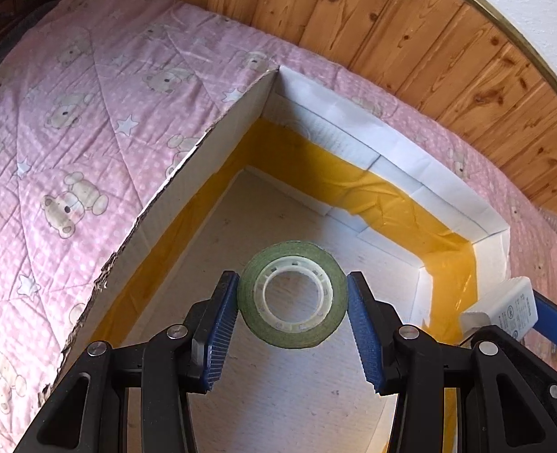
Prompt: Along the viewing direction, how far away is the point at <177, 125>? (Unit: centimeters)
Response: 26.0 cm.

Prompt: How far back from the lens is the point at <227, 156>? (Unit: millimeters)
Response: 176 mm.

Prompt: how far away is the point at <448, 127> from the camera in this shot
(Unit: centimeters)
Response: 41.4 cm.

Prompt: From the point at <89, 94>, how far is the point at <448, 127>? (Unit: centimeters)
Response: 55.6 cm.

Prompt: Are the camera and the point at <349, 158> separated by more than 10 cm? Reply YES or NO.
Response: YES.

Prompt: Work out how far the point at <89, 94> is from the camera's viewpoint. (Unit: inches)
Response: 9.6 in.

